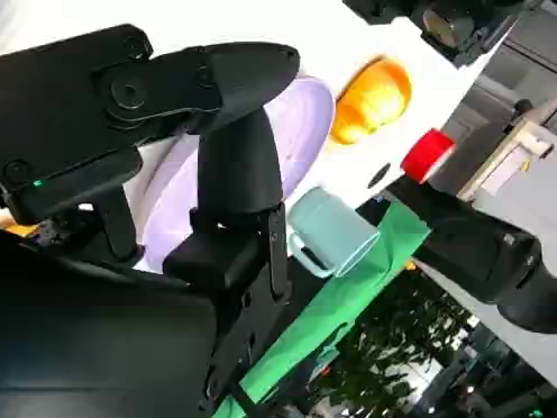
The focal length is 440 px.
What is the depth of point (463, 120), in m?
2.17
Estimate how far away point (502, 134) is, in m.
2.07
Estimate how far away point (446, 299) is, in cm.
410.2
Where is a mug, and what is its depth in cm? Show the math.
Position in the image: (328, 226)
Edge pixels: (302, 263), (348, 207)
Apparent size = sqrt((348 - 302)**2 + (263 - 207)**2) = 72 px
Physical size ~ 9.1 cm
Depth = focal length * physical size / apparent size = 440 * 9.1 / 72 = 55.6 cm
